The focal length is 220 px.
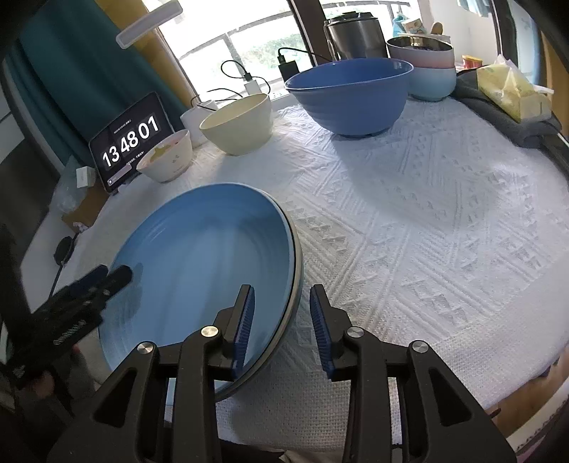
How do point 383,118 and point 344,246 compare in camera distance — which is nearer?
point 344,246

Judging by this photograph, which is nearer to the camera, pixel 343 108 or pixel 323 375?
pixel 323 375

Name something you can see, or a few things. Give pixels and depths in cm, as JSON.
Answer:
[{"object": "large blue bowl", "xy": [350, 94], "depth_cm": 17.0}, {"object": "cream bowl", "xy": [238, 123], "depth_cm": 26.4}, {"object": "blue plate", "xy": [199, 264], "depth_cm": 18.0}, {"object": "small white bowl", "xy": [167, 159], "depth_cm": 31.1}, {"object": "white textured tablecloth", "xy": [427, 221], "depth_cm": 14.6}]

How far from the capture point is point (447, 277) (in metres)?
0.115

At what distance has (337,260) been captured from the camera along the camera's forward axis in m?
0.158

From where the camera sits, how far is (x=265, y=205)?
0.563 feet

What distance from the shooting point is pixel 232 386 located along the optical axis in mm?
87

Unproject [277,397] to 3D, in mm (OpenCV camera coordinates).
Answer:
(-3, 103, 109)

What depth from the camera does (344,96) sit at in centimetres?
17.4

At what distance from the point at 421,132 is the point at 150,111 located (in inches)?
22.48

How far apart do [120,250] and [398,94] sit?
0.330 meters

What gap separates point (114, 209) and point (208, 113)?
1.022 feet

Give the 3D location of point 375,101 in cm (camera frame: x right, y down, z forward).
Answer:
(9.3, -13.0, 17.5)

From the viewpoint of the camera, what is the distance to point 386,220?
16.2cm

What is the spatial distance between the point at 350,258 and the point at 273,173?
0.485 ft

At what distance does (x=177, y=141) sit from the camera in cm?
38.4

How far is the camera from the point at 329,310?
0.091m

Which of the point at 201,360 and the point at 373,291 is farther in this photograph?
the point at 373,291
